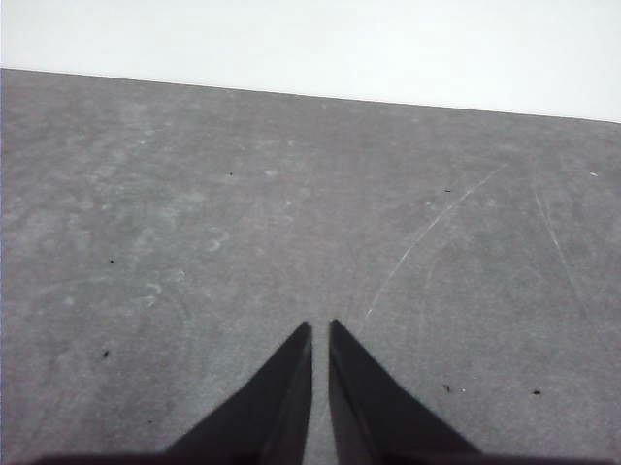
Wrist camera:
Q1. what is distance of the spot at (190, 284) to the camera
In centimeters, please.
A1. 30.7 cm

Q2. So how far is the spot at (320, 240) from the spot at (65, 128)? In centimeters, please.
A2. 34.7 cm

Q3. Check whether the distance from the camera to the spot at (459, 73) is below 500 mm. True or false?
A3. false

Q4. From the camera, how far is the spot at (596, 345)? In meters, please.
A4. 0.296 m

